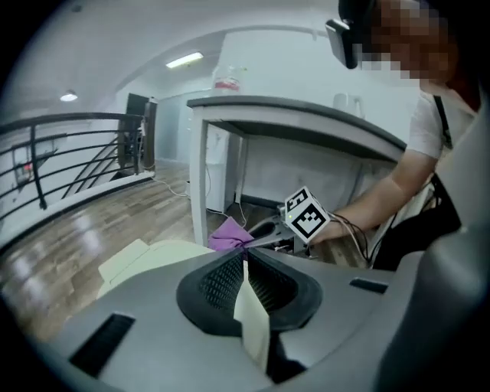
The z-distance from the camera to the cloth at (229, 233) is 27.1 cm.
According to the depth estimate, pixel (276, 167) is 108.7 cm from the camera.
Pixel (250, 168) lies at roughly 115.9 cm from the camera.
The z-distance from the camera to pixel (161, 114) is 323.6 cm.
